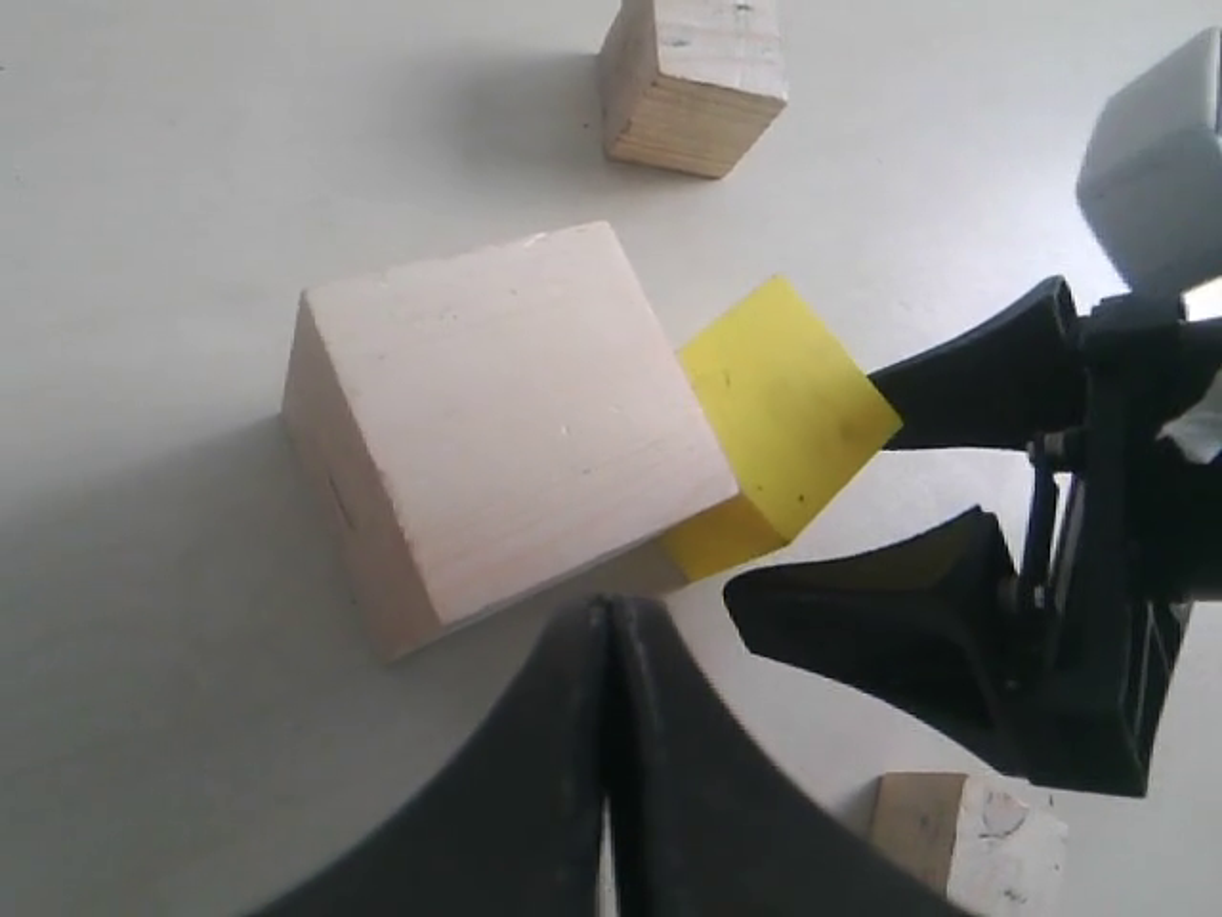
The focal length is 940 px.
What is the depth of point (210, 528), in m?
0.256
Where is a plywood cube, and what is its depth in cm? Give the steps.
Pixel: (499, 425)
Edge pixels: (416, 263), (562, 576)
Size in pixels = √((562 - 416)² + (576 - 263)²) = 345 px
Actual size ≈ 7.9 cm
Depth = focal length · actual size / size in pixels = 940 · 7.9 / 345 = 21.5 cm
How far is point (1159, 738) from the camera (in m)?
0.352
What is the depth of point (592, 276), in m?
0.234
